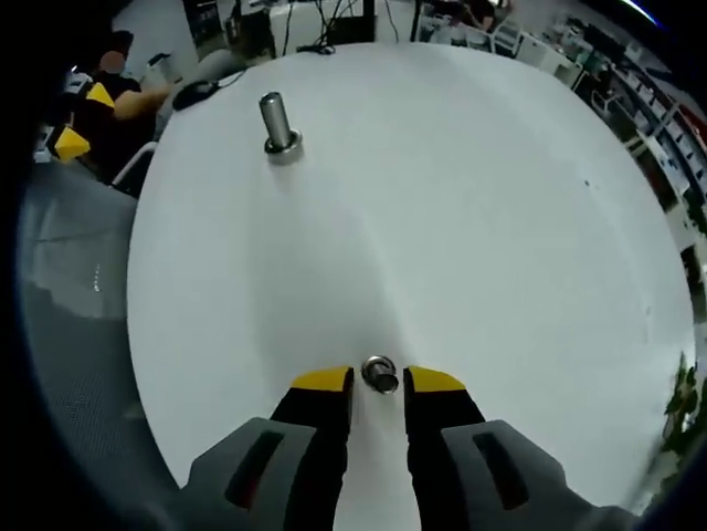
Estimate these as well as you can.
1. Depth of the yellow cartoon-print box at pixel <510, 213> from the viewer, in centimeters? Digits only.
not in view
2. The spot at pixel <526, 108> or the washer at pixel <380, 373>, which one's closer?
washer at pixel <380, 373>
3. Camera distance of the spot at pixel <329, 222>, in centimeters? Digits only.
16.9
